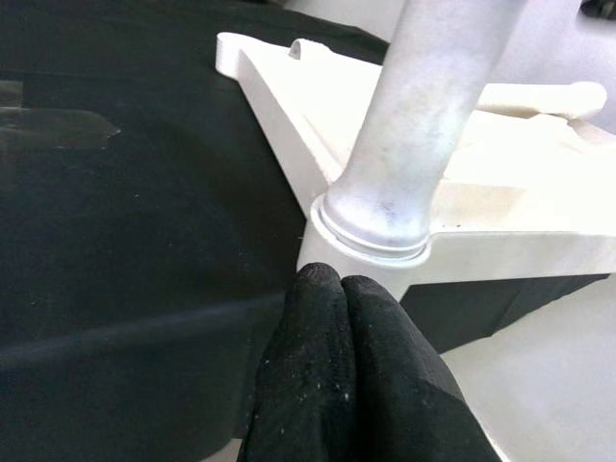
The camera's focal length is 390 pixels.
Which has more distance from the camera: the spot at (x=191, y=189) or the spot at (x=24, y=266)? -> the spot at (x=191, y=189)
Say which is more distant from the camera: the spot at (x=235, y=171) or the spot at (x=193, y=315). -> the spot at (x=235, y=171)
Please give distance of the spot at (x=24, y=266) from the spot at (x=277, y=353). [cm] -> 16.4 cm
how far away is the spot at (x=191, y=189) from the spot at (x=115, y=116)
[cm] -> 10.5 cm
